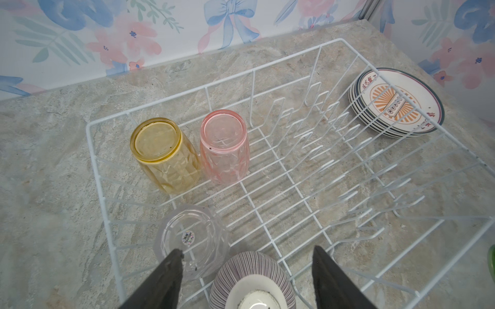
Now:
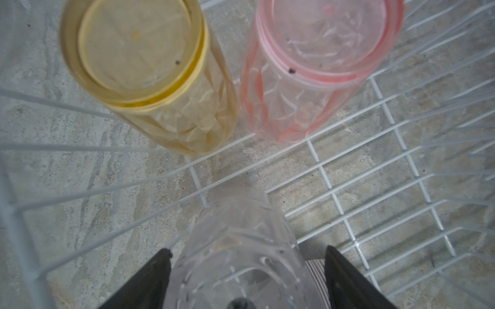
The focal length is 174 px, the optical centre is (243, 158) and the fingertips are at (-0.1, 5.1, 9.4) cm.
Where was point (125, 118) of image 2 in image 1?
[147, 167]
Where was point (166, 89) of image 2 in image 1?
[164, 156]
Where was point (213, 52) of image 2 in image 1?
[185, 144]
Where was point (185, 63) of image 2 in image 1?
[173, 147]
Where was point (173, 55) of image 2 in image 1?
[168, 145]
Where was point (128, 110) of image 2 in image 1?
[148, 163]
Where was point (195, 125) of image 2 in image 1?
[177, 172]
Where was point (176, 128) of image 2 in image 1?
[167, 171]
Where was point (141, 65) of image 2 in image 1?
[153, 148]
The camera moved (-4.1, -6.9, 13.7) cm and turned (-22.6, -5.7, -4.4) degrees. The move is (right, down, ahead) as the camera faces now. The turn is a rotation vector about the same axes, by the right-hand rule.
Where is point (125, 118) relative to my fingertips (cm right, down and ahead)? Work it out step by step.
In image 1: (147, 167)
Lens distortion: small
Corrected for the turn = (147, 167) rotated by (22.6, 5.7, 4.4) degrees = (165, 90)
Shift in x = 165 - 125 = 40 px
Pixels from centre = 165 - 243 = -78 px
Depth = (focal length * move right - pixels from centre * move ahead) / shift = (174 * (-4.1) - (-78) * 13.7) / 40 = (-713.4 - (-1068.6)) / 40 = 355.2 / 40 = 8.9 cm
Right of the camera ≈ -6.1 cm
Down from the camera ≈ -1.9 cm
From the fingertips = (right, down, depth) - fingertips = (-6.1, -1.9, 8.9) - (-0.1, 5.1, 9.4) = (-6.0, -7.0, -0.5) cm
Between the fingers? no
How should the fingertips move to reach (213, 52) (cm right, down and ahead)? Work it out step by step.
In image 1: (185, 144)
Lens distortion: small, but non-square pixels can throw off triangulation
Estimated depth ≈ 8.5 cm
Right of the camera ≈ -1.5 cm
Down from the camera ≈ -4.8 cm
From the fingertips = (right, down, depth) - fingertips = (-1.5, -4.8, 8.5) - (-0.1, 5.1, 9.4) = (-1.4, -9.9, -0.9) cm
Between the fingers? no
